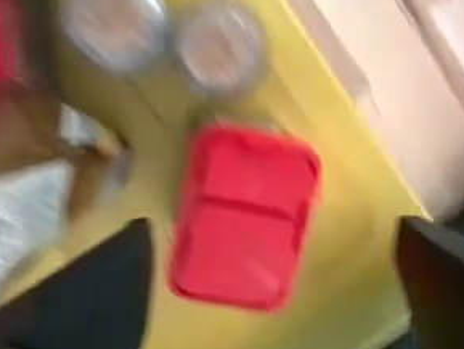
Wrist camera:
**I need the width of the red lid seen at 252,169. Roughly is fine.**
45 millimeters

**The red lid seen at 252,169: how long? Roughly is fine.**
63 millimeters

